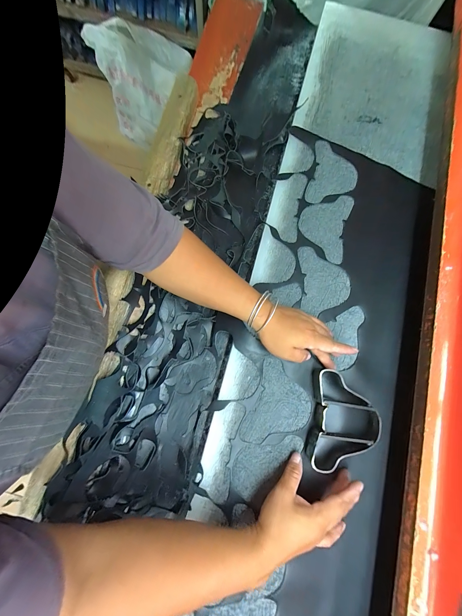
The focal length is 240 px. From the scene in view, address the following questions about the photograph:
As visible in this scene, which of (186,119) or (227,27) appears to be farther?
(227,27)

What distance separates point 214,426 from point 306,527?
167mm

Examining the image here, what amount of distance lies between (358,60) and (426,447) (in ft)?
2.31

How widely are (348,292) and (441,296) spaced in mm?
125

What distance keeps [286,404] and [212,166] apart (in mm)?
448

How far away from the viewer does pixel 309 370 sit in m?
0.40

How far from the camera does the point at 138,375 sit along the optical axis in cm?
39.1

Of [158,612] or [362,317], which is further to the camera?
[362,317]

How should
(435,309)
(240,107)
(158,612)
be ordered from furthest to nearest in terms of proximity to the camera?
1. (240,107)
2. (435,309)
3. (158,612)

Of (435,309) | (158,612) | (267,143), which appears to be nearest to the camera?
(158,612)

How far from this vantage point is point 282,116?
0.51m

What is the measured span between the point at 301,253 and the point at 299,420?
0.28m

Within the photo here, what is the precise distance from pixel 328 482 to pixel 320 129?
61.8cm

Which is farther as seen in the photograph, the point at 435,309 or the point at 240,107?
the point at 240,107

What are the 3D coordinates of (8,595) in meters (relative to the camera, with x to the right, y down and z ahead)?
(-0.164, 0.212, 0.177)

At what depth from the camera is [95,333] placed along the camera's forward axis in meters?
0.26

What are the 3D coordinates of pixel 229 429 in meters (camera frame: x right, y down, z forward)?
(-0.002, 0.190, 0.375)

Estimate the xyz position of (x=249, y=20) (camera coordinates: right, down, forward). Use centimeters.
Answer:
(3.6, -56.1, 46.6)

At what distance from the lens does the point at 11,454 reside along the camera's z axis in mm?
193

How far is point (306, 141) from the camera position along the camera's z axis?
0.47 metres

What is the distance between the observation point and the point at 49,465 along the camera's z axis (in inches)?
13.47

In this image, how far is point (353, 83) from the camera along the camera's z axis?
48.4 cm

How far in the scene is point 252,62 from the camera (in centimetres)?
49.2
